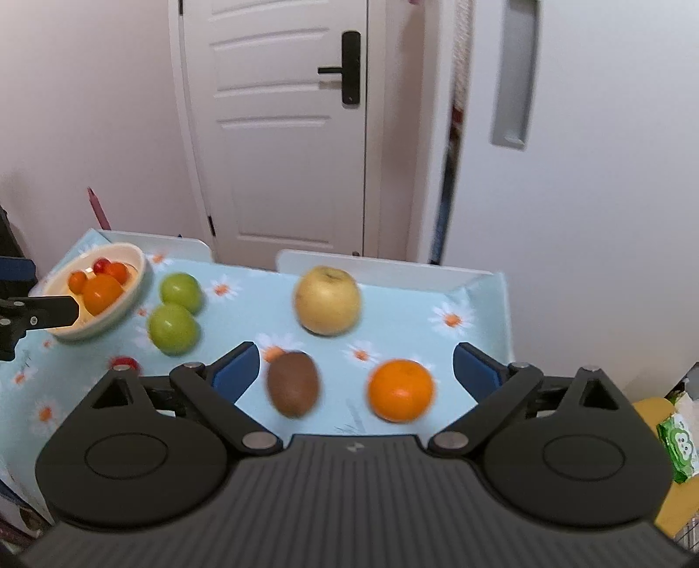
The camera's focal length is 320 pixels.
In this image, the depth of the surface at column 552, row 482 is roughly 3.9 centimeters.
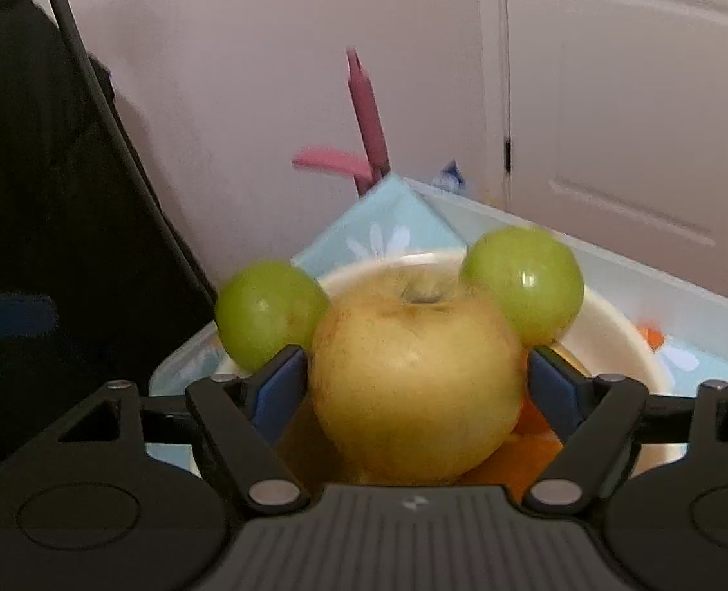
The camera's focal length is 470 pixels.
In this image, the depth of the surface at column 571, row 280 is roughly 18.9 centimeters.
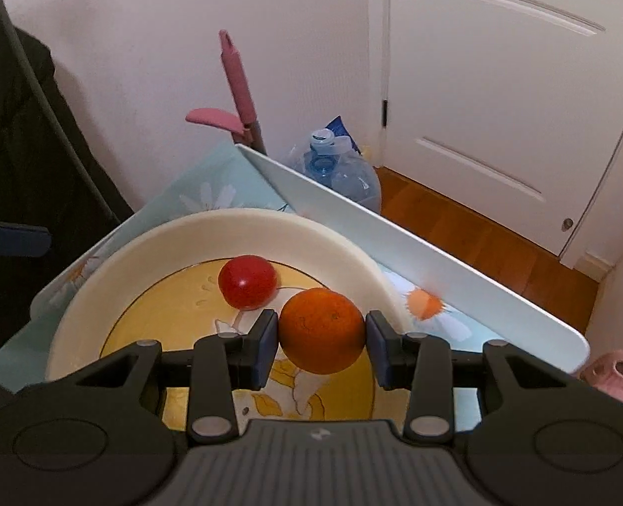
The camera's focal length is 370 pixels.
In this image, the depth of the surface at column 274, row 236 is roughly 22.5 centimeters.
